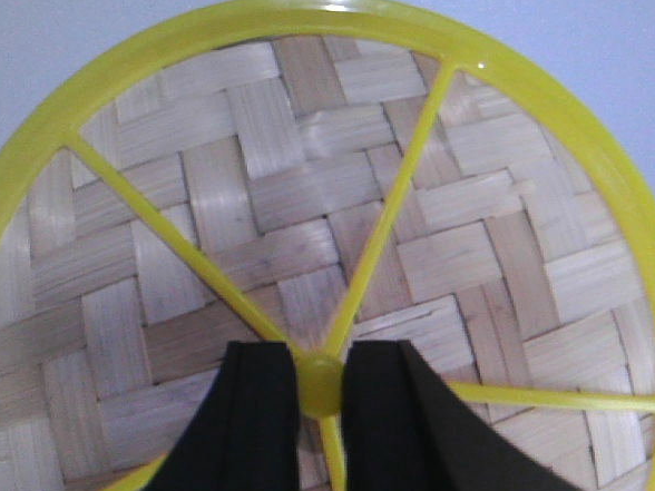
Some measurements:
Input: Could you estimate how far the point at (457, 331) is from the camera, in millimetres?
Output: around 144 mm
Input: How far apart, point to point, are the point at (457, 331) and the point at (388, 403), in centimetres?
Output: around 5.4 cm
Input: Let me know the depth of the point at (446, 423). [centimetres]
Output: around 8.4 cm
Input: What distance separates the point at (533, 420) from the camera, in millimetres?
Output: around 142 mm
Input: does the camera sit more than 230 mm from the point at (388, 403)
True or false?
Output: false
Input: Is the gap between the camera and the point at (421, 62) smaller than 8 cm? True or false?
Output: false
